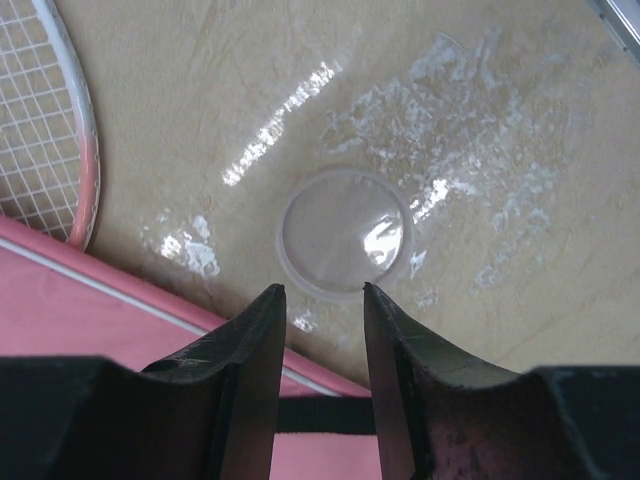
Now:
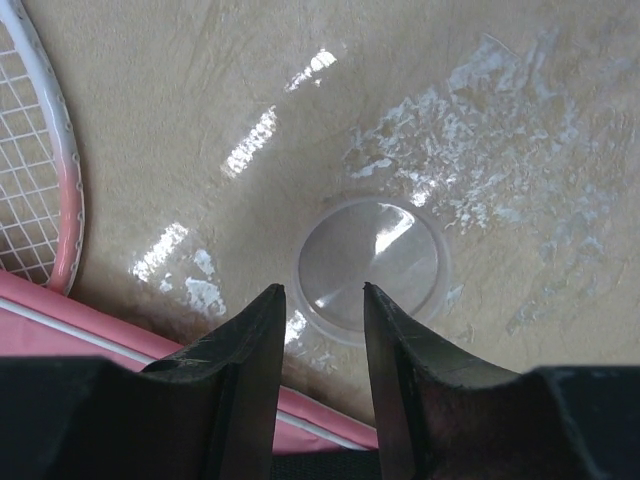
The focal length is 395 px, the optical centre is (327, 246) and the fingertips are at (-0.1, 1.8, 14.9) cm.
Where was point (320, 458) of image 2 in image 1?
[301, 403]
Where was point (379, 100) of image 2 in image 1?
[351, 87]
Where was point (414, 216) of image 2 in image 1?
[383, 188]
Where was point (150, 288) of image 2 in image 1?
[154, 250]
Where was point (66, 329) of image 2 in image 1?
[83, 279]
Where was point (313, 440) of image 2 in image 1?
[295, 387]
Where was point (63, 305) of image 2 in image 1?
[80, 260]
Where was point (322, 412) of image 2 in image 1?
[303, 362]
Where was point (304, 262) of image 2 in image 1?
[287, 226]
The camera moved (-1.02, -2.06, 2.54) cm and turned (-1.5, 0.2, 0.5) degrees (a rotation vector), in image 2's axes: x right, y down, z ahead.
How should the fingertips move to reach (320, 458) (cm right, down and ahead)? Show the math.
Same point in image 1: (301, 403)
Lens distortion: small
With the camera's turn undone = (301, 403) rotated by (1.5, -0.2, -0.5) degrees = (301, 391)
Disparity in y = 391 − 458 = -67 px
Pixels from centre = 391 − 246 = 145 px
Depth = (focal length × move down − pixels from centre × move ahead) ÷ disparity = (395 × (-2.06) − 145 × 2.54) ÷ (-67) = (-813.7 − 368.3) ÷ (-67) = -1182 ÷ (-67) = 17.6 cm
Right of the camera ≈ -0.3 cm
Down from the camera ≈ 9.6 cm
From the fingertips = (right, down, depth) − fingertips = (-0.3, 9.6, 17.6) − (-0.1, 1.8, 14.9) = (-0.2, 7.8, 2.7) cm
Between the fingers? no
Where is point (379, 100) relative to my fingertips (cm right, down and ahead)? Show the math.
Same point in image 1: (351, 87)
Lens distortion: small
With the camera's turn undone = (351, 87) rotated by (1.5, -0.2, -0.5) degrees = (348, 75)
Disparity in x = 348 − 379 = -31 px
Pixels from centre = 348 − 327 = 21 px
Depth = (focal length × move right − pixels from centre × move ahead) ÷ disparity = (395 × (-1.02) − 21 × 2.54) ÷ (-31) = (-402.9 − 53.34) ÷ (-31) = -456.24 ÷ (-31) = 14.7 cm
Right of the camera = (x − centre x) × depth ÷ focal length = (379 − 327) × 14.7 ÷ 395 = 1.9 cm
Down from the camera = (y − centre y) × depth ÷ focal length = (100 − 246) × 14.7 ÷ 395 = -5.4 cm
From the fingertips = (right, down, depth) − fingertips = (1.9, -5.4, 14.7) − (-0.1, 1.8, 14.9) = (2.0, -7.2, -0.2) cm
Between the fingers? no
